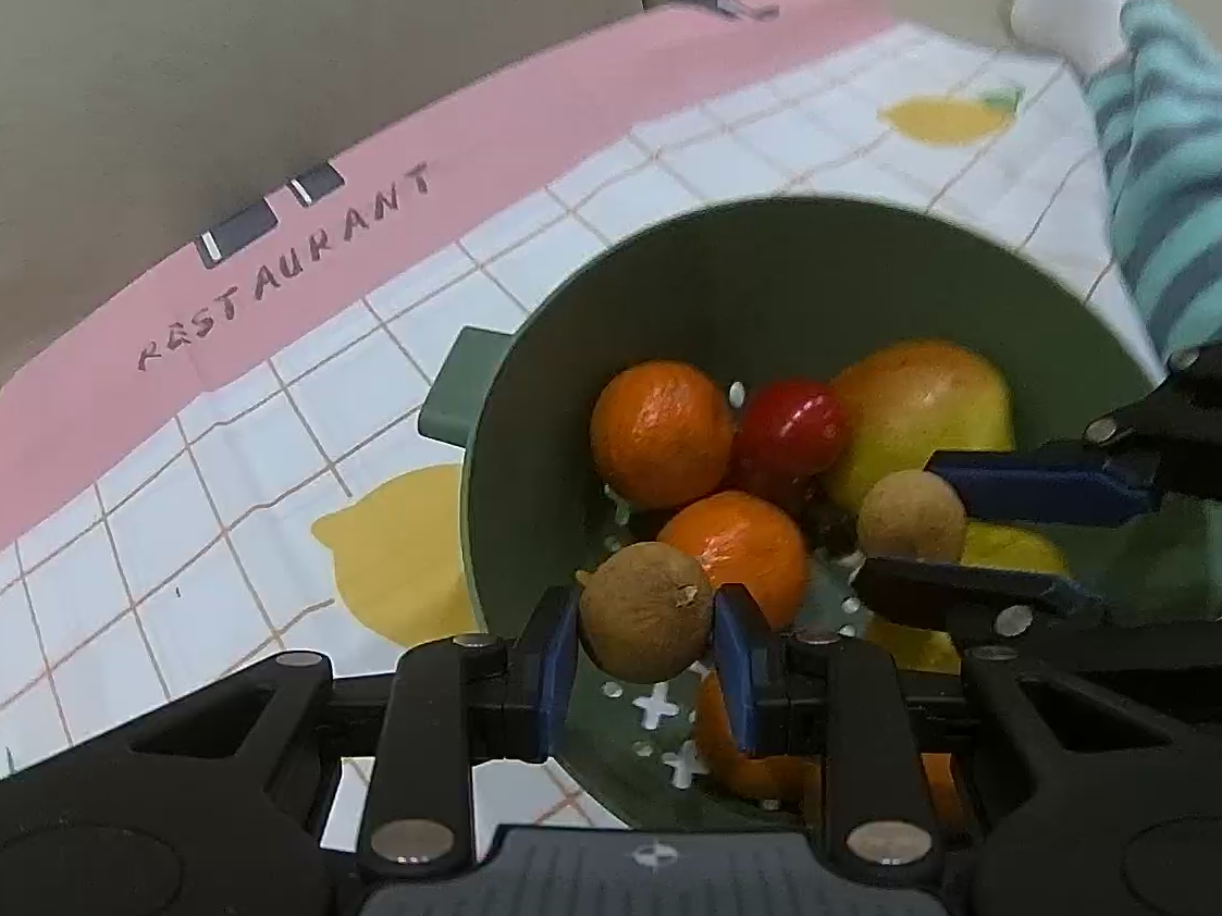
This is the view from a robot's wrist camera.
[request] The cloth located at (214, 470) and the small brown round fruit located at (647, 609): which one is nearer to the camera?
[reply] the small brown round fruit
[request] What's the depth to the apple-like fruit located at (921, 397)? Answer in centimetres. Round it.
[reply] about 22 centimetres
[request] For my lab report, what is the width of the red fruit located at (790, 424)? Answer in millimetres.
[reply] about 32 millimetres
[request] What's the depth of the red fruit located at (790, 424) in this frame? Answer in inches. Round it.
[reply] about 9 inches
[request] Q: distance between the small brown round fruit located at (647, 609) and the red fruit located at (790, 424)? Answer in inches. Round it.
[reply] about 4 inches
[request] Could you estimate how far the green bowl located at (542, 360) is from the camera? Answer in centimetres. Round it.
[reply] about 21 centimetres
